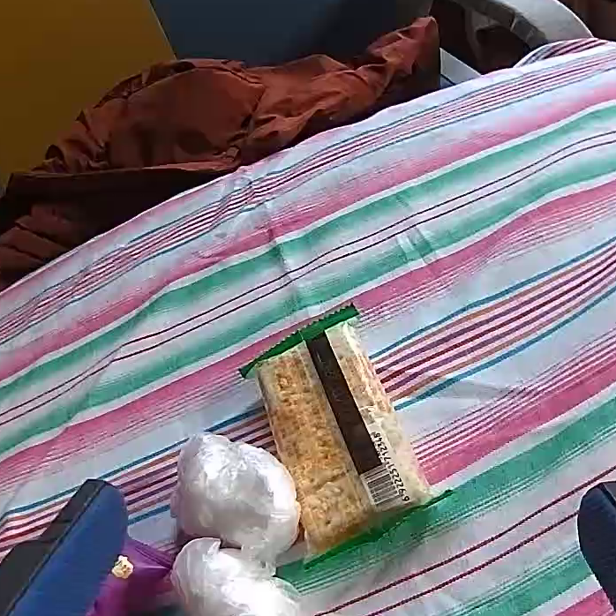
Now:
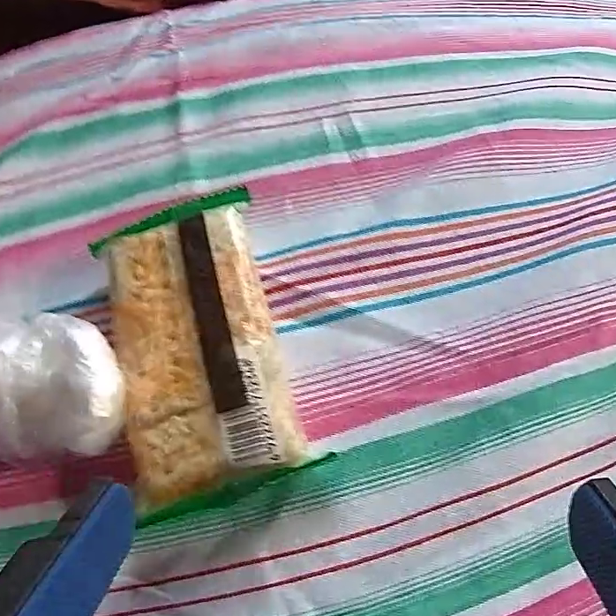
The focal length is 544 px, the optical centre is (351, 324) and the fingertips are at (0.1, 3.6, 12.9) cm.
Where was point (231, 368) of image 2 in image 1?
[365, 441]
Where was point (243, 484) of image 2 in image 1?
[384, 522]
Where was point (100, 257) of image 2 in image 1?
[250, 377]
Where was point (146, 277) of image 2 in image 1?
[289, 386]
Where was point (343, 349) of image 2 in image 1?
[449, 411]
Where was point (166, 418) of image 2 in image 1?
[321, 485]
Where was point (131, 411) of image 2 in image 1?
[295, 485]
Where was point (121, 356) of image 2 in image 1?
[281, 447]
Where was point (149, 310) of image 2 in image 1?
[296, 410]
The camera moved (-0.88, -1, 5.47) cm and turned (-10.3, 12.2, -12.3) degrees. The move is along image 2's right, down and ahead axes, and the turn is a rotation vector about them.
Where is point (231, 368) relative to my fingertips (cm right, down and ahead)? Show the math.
Same point in image 1: (365, 441)
Lens distortion: small
With the camera's turn undone = (365, 441) rotated by (10.3, -12.2, 12.3) degrees = (235, 331)
Shift in y = 331 - 368 = -37 px
Pixels from centre = 331 - 324 = 7 px
Depth = (focal length · move down - pixels from centre · move ahead) / shift = (544 · (-1) - 7 · 5.47) / (-37) = (-544 - 38.29) / (-37) = -582.29 / (-37) = 15.7 cm
Right of the camera = (x - centre x) · depth / focal length = (231 - 351) · 15.7 / 544 = -3.5 cm
Down from the camera = (y - centre y) · depth / focal length = (368 - 324) · 15.7 / 544 = 1.3 cm
Offset = (right, down, depth) - fingertips = (-3.5, 1.3, 15.7) - (0.1, 3.6, 12.9) = (-3.6, -2.3, 2.8) cm
Would the fingertips close on that exact spot? no
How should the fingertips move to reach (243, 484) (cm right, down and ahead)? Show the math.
Same point in image 1: (384, 522)
Lens distortion: small
With the camera's turn undone = (384, 522) rotated by (10.3, -12.2, 12.3) degrees = (238, 410)
Shift in y = 410 - 484 = -74 px
Pixels from centre = 410 - 324 = 86 px
Depth = (focal length · move down - pixels from centre · move ahead) / shift = (544 · (-1) - 86 · 5.47) / (-74) = (-544 - 470.42) / (-74) = -1014.42 / (-74) = 13.7 cm
Right of the camera ≈ -2.8 cm
Down from the camera ≈ 4.2 cm
Offset = (right, down, depth) - fingertips = (-2.8, 4.2, 13.7) - (0.1, 3.6, 12.9) = (-2.9, 0.6, 0.8) cm
Would the fingertips close on that exact spot? maybe
